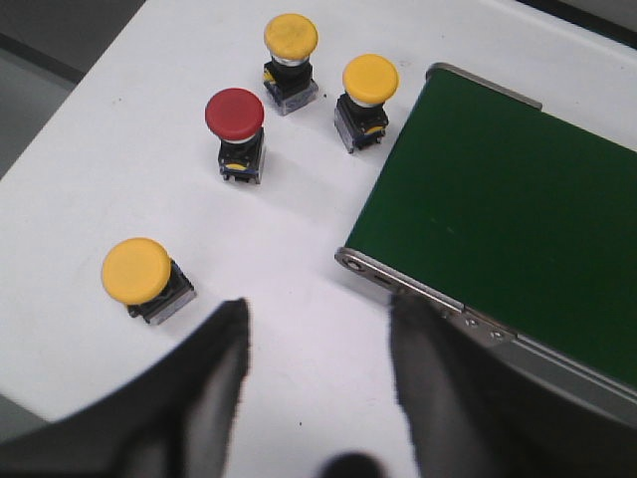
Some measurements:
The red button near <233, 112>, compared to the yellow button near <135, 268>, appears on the right side in the image.
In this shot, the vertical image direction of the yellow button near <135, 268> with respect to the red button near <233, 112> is down.
